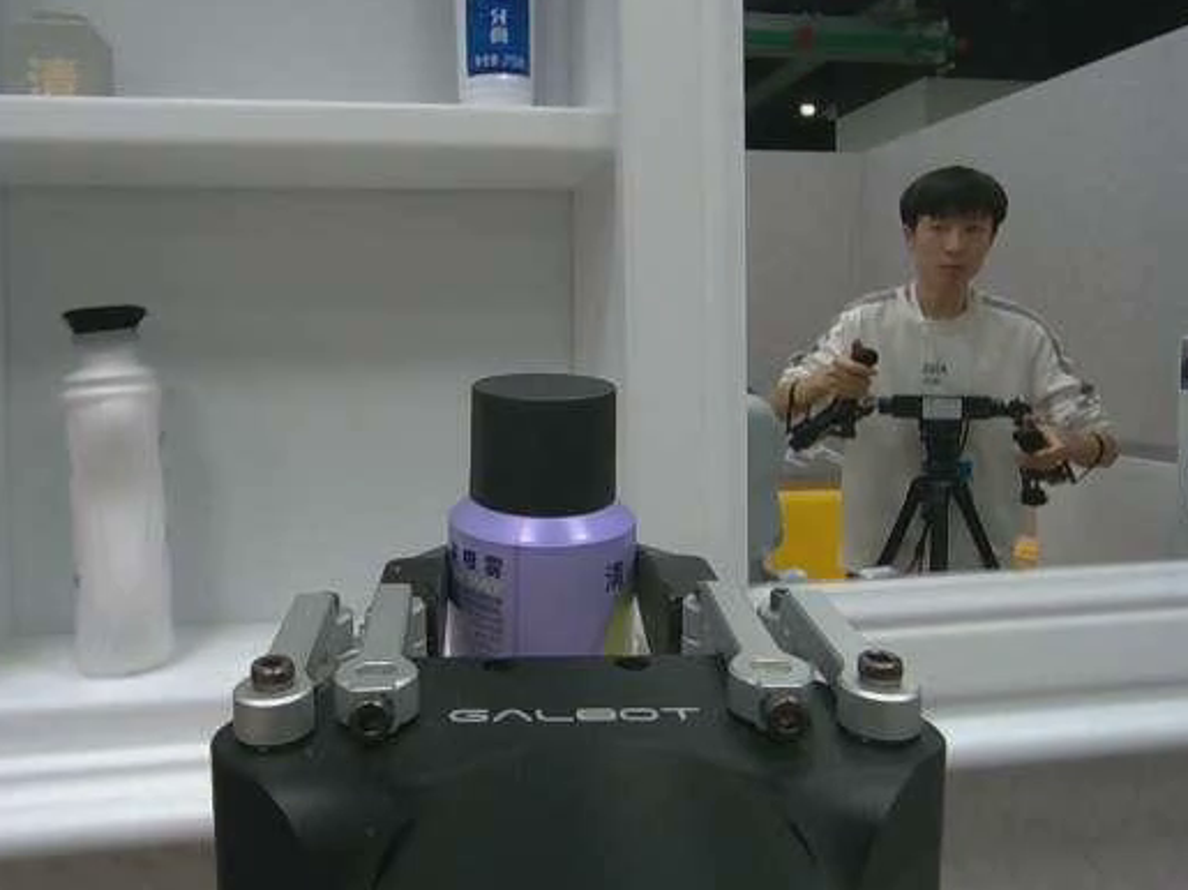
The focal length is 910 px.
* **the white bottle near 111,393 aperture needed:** 3.4 cm.
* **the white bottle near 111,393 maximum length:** 14.6 cm.
